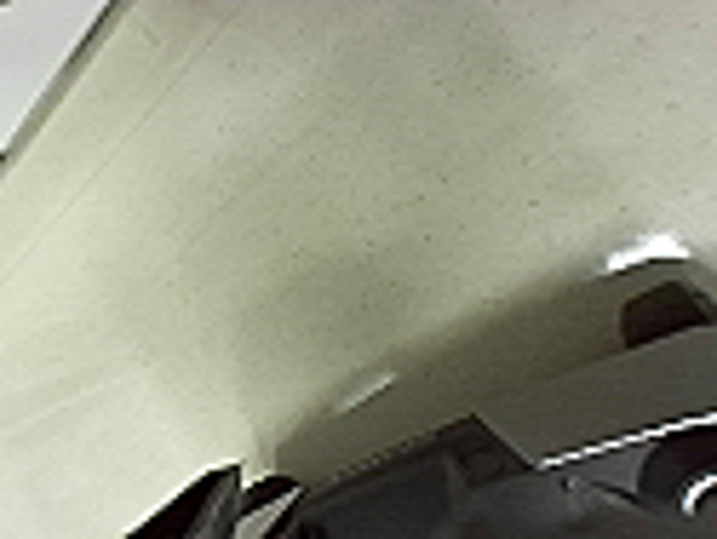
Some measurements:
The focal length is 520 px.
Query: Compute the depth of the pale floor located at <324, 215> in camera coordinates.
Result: 68.0 cm.
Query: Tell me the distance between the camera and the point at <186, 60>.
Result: 79.9 cm.
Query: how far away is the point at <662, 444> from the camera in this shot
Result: 26.5 cm.
